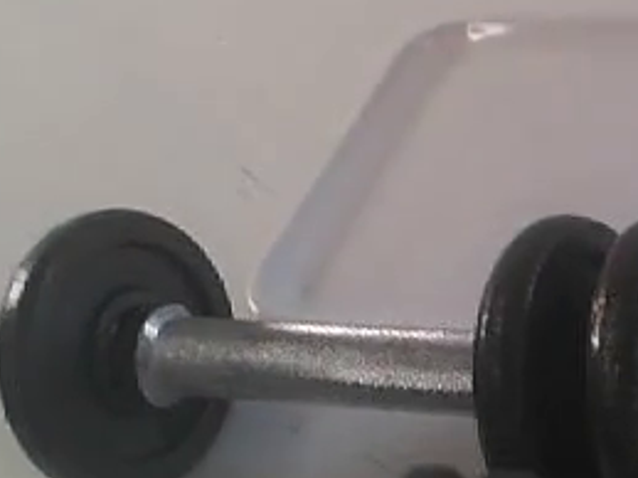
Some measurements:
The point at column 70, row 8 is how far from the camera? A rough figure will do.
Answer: 76 centimetres
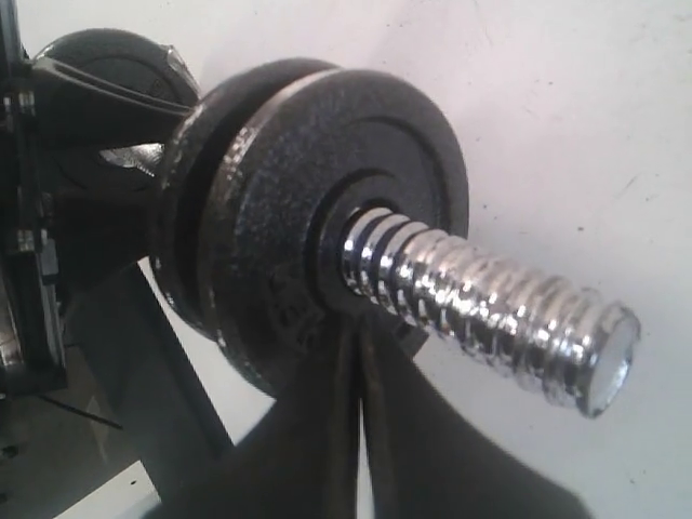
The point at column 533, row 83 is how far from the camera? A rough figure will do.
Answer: 17 centimetres
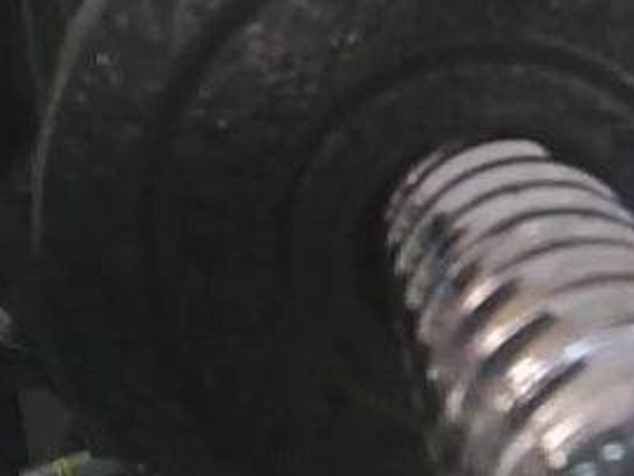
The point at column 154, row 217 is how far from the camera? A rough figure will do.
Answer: 10 centimetres
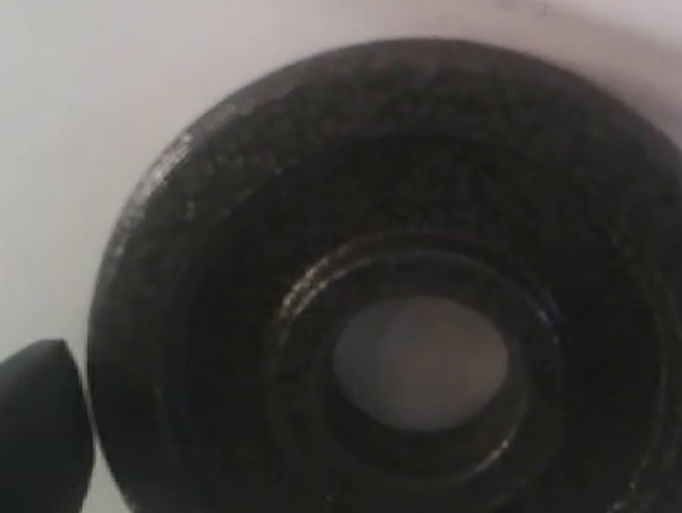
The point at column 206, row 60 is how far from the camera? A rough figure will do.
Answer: 11 centimetres
